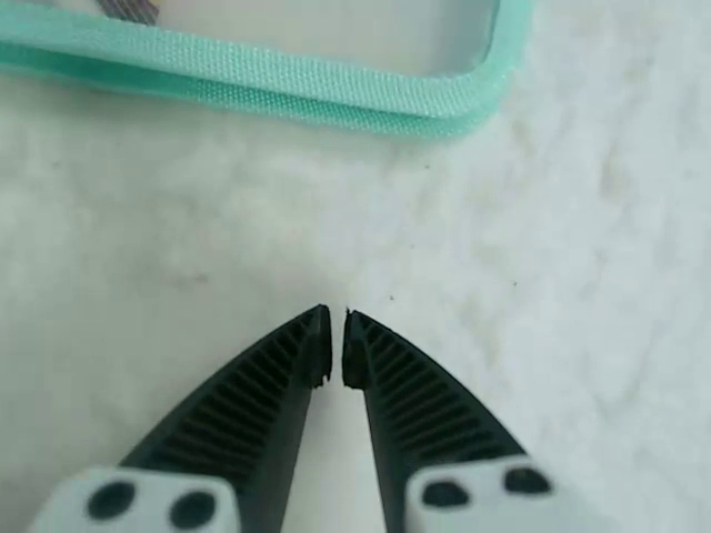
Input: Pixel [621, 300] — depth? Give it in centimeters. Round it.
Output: around 18 centimeters
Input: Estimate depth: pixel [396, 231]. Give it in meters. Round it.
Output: around 0.17 meters
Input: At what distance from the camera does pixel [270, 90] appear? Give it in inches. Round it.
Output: around 6 inches
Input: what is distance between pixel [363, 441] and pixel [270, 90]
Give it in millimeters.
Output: around 116 millimeters
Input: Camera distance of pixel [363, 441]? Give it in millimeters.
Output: around 163 millimeters
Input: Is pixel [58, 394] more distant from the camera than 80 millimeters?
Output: yep
